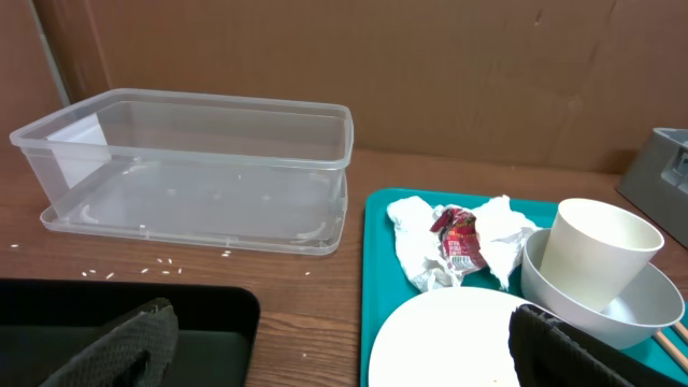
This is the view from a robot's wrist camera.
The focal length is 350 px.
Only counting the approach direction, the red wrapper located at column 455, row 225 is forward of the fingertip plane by 0.243 metres.
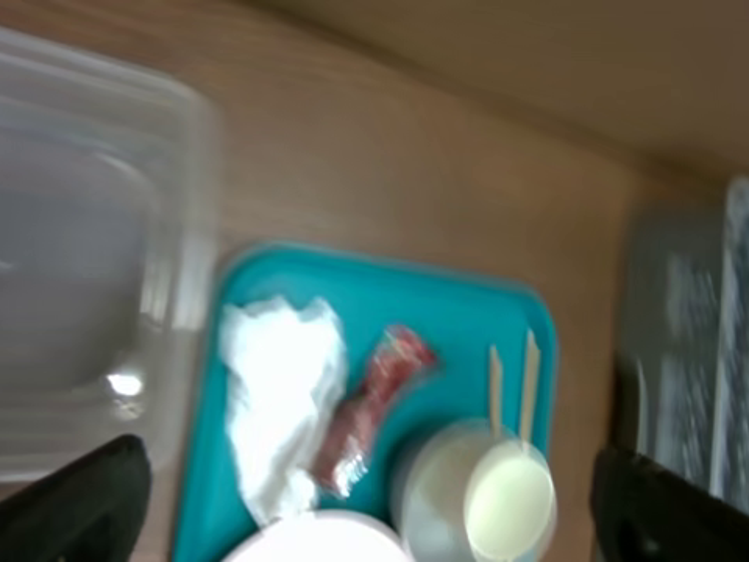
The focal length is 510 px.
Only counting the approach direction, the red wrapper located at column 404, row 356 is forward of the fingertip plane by 0.268 metres.
